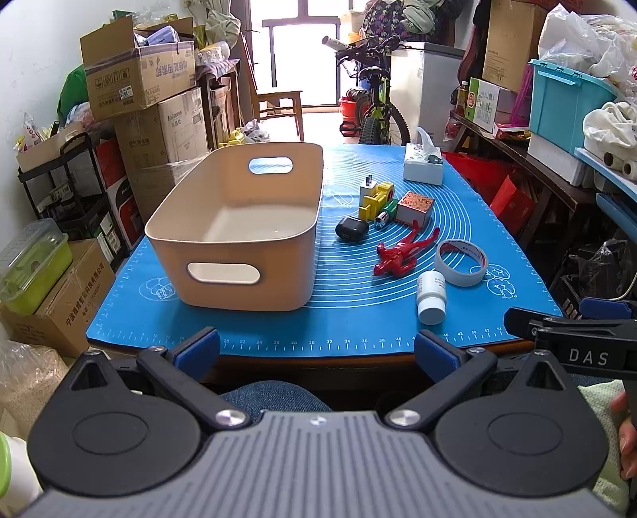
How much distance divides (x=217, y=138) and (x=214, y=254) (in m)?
1.646

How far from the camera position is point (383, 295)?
38.0cm

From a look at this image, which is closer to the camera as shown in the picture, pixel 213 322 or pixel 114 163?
pixel 213 322

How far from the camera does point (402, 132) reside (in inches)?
63.16

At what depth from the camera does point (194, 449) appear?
4.6 cm

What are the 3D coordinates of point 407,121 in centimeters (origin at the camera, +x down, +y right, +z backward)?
(-91.4, 57.5, -174.3)

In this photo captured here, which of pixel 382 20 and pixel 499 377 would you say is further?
pixel 382 20

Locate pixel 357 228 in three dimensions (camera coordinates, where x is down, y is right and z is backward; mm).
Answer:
(-51, 58, -459)

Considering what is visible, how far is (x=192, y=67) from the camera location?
3.516 ft

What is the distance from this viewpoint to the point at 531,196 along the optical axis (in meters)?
0.946

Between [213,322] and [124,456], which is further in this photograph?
[213,322]

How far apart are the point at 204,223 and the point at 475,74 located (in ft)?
4.830

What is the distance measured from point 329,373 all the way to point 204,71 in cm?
143.4

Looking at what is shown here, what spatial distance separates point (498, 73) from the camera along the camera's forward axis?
934mm

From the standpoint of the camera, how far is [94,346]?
0.319m

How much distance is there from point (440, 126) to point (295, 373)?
1.690 m

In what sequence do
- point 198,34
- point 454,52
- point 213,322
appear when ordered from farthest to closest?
point 198,34, point 454,52, point 213,322

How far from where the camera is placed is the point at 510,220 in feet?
3.169

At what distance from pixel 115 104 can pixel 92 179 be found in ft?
1.132

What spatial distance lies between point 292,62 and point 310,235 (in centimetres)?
332.8

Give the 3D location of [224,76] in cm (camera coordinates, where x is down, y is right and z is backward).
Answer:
(-130.0, -67.5, -172.4)

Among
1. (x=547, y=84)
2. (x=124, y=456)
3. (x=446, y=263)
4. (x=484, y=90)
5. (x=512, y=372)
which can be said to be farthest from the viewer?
(x=484, y=90)

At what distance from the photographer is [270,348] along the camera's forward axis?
0.320m
